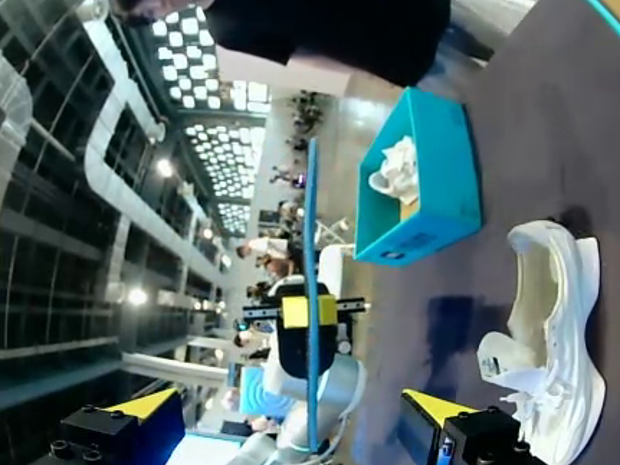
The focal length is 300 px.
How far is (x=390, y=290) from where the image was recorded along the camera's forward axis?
0.87m

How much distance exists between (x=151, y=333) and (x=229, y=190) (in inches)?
173.30

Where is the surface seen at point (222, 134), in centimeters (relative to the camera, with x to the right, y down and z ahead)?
(-228.8, -269.8, 764.5)

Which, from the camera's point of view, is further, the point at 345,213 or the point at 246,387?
the point at 345,213

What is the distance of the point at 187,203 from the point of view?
7.92m

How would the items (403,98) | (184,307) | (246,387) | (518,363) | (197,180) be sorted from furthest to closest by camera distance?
(197,180) → (184,307) → (246,387) → (403,98) → (518,363)

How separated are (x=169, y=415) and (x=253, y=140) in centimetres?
814.7

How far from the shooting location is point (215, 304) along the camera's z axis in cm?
758.2

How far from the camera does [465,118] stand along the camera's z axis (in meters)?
0.57

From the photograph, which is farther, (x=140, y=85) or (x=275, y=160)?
(x=275, y=160)

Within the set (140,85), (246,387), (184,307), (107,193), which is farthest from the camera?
(184,307)

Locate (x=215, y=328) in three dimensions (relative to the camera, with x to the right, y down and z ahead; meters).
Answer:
(-2.464, 2.453, 7.285)

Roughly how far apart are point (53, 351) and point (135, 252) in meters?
3.26

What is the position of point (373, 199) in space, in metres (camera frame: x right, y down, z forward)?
(0.184, -0.099, 0.871)

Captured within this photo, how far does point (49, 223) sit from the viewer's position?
3.82m

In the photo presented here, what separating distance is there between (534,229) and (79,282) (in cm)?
657.6

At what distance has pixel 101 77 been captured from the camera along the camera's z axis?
14.016 ft

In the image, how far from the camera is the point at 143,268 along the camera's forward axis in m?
6.70

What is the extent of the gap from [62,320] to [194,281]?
395.8 centimetres

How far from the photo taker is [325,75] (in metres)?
5.71

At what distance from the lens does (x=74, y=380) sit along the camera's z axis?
390.5cm

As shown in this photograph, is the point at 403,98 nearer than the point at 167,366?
Yes

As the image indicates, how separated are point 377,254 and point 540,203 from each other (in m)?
0.43
